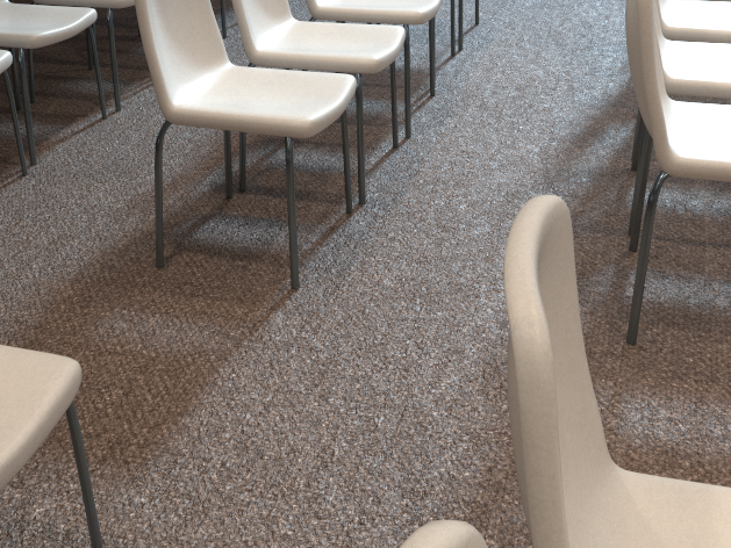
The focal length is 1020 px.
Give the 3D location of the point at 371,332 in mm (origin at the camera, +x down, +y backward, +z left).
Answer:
(143, -2613, -12)

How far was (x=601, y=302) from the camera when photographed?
9.03 ft

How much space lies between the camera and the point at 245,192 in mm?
3378

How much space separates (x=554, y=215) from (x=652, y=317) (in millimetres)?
1621

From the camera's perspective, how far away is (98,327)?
2619 millimetres

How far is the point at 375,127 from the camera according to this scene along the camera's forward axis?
392cm

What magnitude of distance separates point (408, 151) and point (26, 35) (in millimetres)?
1424

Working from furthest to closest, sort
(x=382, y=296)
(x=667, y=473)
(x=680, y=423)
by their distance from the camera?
(x=382, y=296)
(x=680, y=423)
(x=667, y=473)

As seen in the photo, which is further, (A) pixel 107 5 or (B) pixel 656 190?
(A) pixel 107 5

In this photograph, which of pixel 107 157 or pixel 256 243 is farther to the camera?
pixel 107 157

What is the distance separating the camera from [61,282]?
2.83 meters

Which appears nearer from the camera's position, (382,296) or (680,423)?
(680,423)

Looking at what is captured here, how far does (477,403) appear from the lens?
236 centimetres

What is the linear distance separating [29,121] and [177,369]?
151cm

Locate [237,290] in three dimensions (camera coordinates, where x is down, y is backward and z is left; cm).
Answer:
(5, -279, 35)

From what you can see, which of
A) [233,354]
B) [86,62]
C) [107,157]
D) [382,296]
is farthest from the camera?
[86,62]

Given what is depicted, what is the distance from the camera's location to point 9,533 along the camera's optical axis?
197 centimetres

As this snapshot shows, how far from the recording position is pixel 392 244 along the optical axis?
3043 mm

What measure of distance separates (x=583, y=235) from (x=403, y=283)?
0.62 metres

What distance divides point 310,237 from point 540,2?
10.5 feet

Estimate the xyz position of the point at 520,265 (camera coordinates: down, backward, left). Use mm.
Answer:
(-10, -1014, -149)

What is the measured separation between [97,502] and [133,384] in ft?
1.30

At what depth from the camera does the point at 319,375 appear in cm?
245
